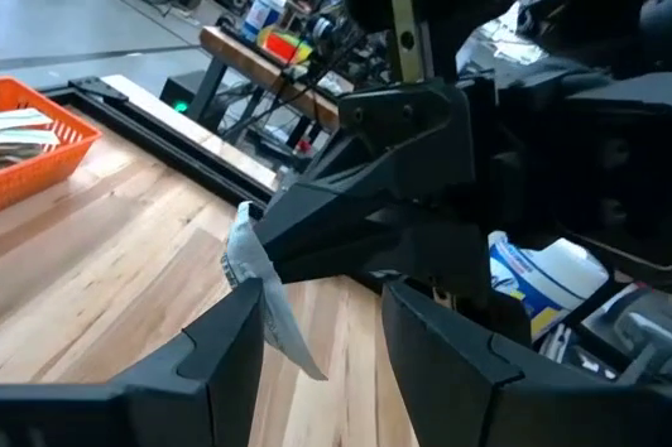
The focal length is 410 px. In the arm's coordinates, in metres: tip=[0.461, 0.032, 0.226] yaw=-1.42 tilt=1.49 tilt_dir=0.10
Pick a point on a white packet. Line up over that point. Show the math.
White packet: at (246, 264)
Going straight down, the gripper lands at: (297, 341)
Gap right in the image ≈ -0.023 m
Gap up in the image ≈ 0.004 m
Image right, in the arm's axes = (cos(yaw), sin(yaw)) = (cos(-1.42), sin(-1.42)) = (0.150, -0.989)
Image up, in the arm's axes = (-sin(yaw), cos(yaw)) = (0.989, 0.150)
Move = gap right · image right + gap up · image up = -0.023 · (0.150, -0.989) + 0.004 · (0.989, 0.150) = (0.001, 0.023) m
New position = tip + move = (0.461, 0.032) + (0.001, 0.023) = (0.462, 0.055) m
Length of the move = √(0.001² + 0.023²) = 0.023 m
Already lined up (within 0.02 m)? 0.023 ≥ 0.02, so no
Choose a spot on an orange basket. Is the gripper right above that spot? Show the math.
Orange basket: at (0, 188)
Going straight down, the gripper lands at: (297, 341)
Gap right in the image ≈ -0.184 m
Gap up in the image ≈ 0.213 m
Image right, in the arm's axes = (cos(yaw), sin(yaw)) = (cos(-1.42), sin(-1.42)) = (0.150, -0.989)
Image up, in the arm's axes = (-sin(yaw), cos(yaw)) = (0.989, 0.150)
Move = gap right · image right + gap up · image up = -0.184 · (0.150, -0.989) + 0.213 · (0.989, 0.150) = (0.183, 0.214) m
New position = tip + move = (0.461, 0.032) + (0.183, 0.214) = (0.644, 0.246) m
Length of the move = √(0.183² + 0.214²) = 0.282 m
Lined up (within 0.02 m)? 0.282 ≥ 0.02, so no
